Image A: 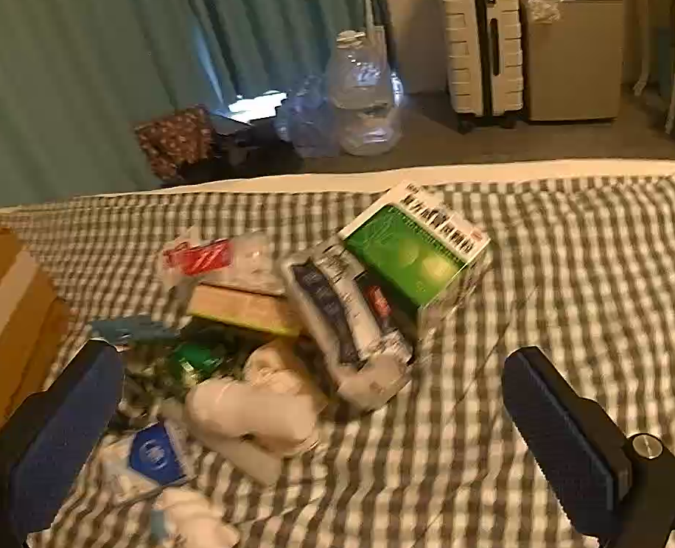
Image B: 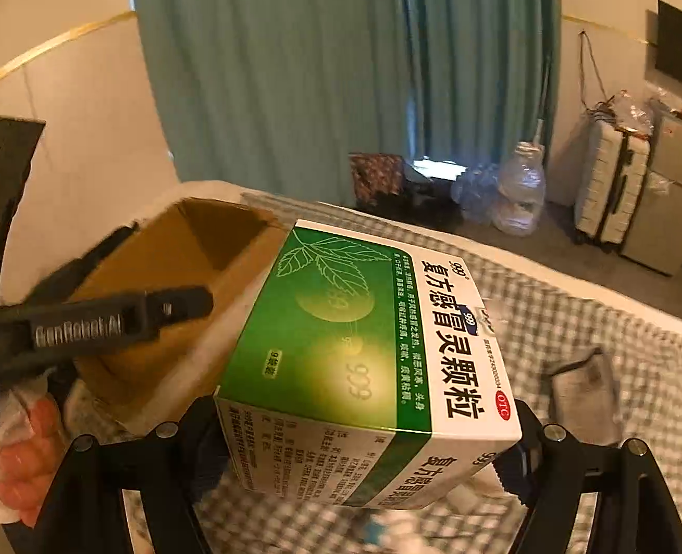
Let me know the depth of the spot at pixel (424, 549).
7.0 inches
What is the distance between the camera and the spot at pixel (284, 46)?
37.8 inches
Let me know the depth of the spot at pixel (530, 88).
53.7 inches
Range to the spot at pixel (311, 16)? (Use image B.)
38.7 inches
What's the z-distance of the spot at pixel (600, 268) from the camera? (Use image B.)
46.3 inches
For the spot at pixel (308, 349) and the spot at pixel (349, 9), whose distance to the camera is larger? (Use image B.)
The spot at pixel (349, 9)
